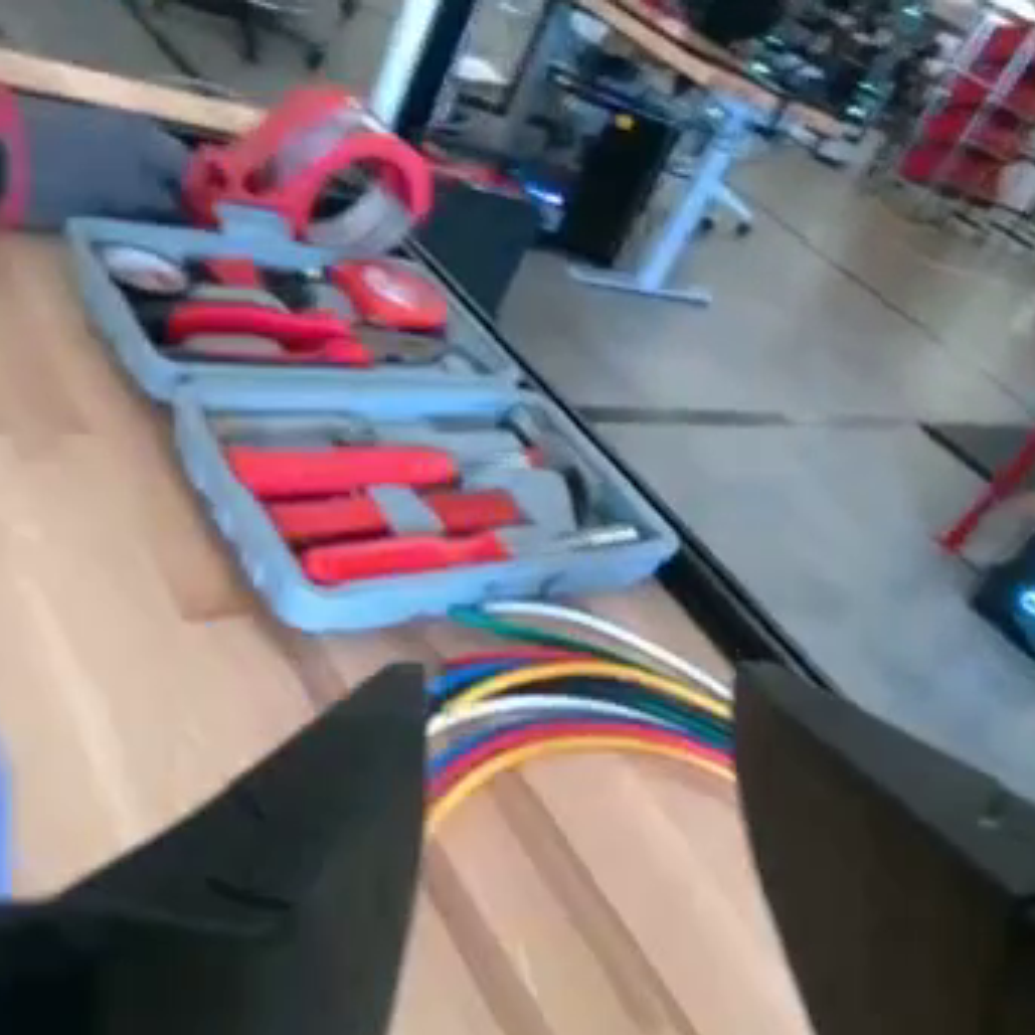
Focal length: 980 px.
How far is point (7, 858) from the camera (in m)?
0.236
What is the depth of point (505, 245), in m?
2.284
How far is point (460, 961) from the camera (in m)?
0.266
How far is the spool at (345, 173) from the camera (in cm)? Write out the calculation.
True span ≈ 11.8 cm
Endpoints: (221, 145), (430, 192)
Span in pixels = sqrt((430 - 221)^2 + (192 - 145)^2) = 214 px
Distance from the camera = focal length * true span / span in pixels = 980 * 11.8 / 214 = 54.0 cm
